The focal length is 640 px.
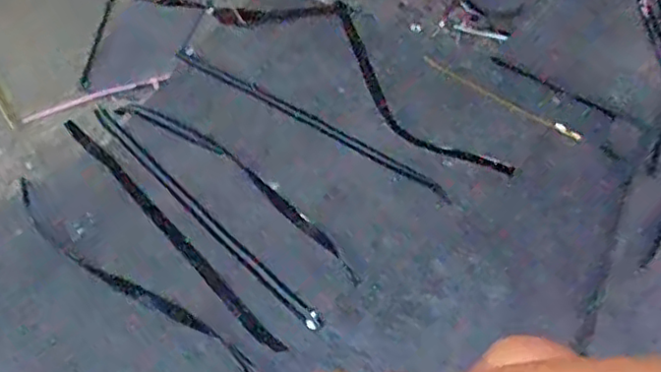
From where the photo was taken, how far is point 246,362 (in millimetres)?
710

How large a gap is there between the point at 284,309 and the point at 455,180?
11.08 inches

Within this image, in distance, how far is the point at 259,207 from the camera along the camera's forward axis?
0.821 metres

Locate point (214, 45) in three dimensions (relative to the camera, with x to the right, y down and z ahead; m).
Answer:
(-0.187, -0.226, 1.036)

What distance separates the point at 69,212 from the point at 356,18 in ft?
1.906

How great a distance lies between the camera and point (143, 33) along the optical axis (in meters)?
1.058

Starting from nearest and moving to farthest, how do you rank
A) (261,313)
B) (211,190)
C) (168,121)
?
1. (261,313)
2. (211,190)
3. (168,121)

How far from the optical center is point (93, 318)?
744 millimetres

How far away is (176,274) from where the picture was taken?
0.772 meters

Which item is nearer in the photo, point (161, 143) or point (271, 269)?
point (271, 269)

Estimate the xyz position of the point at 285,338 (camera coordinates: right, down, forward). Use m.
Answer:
(-0.051, 0.172, 0.727)

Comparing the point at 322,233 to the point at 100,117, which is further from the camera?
the point at 100,117

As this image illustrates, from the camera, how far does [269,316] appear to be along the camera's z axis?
0.742m

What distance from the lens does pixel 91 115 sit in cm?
94.4

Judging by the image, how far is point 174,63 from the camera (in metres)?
0.992

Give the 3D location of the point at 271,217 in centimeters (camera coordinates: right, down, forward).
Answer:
(-7.4, 3.9, 81.1)

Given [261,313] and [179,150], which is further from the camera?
[179,150]

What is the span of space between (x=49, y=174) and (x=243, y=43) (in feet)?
1.171

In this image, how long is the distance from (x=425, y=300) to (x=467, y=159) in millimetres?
206

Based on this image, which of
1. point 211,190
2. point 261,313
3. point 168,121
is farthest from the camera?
point 168,121

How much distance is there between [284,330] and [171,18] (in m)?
0.601

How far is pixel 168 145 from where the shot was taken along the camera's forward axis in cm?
89.1

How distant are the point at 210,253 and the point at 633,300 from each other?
20.52 inches
